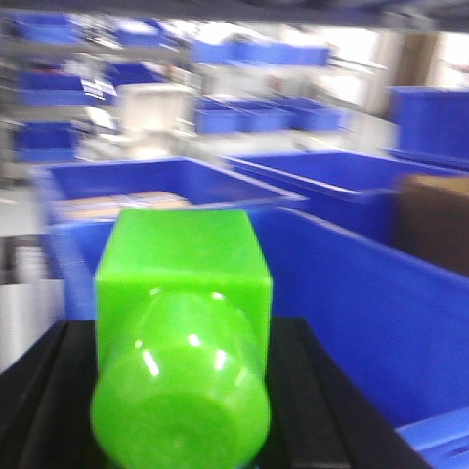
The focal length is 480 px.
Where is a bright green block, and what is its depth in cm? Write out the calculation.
Position in the image: (183, 265)
Endpoints: (96, 338), (268, 339)
Apparent size = √((268 − 96)² + (339 − 338)²) = 172 px
Real size ≈ 3.3 cm
Distance = focal length × real size ÷ apparent size = 480 × 3.3 ÷ 172 = 9.2 cm
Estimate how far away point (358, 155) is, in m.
1.157
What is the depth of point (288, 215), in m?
0.657
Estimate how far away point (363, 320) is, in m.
0.529
